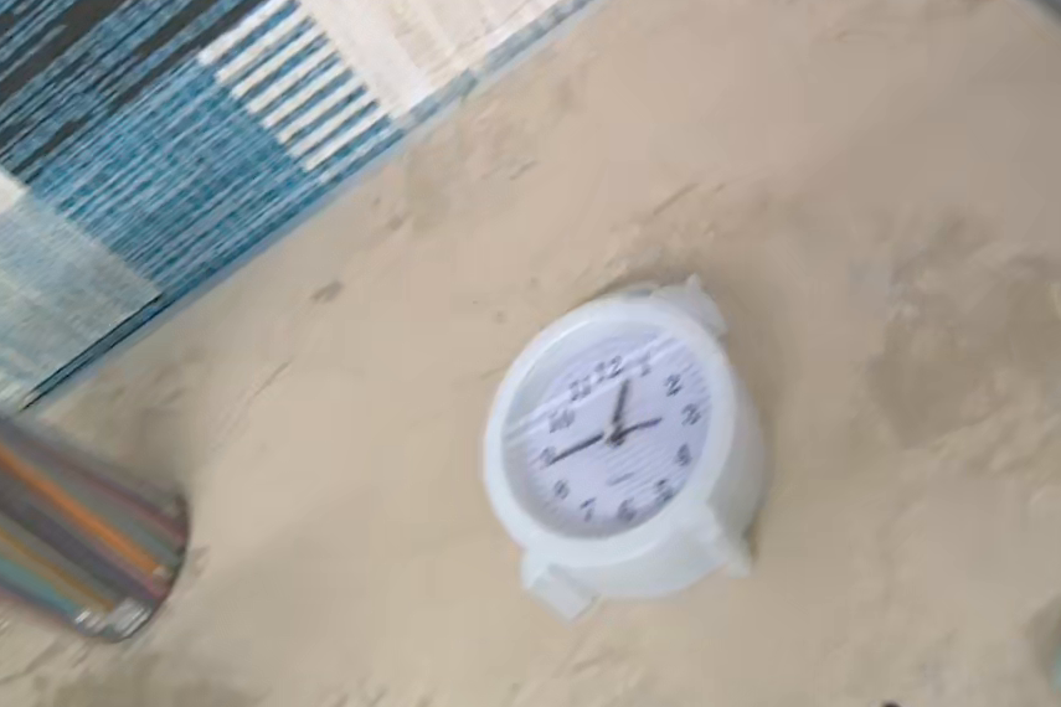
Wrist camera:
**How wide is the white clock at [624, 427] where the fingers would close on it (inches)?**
I'd estimate 4.2 in.

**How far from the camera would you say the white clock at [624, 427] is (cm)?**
Its depth is about 33.3 cm.

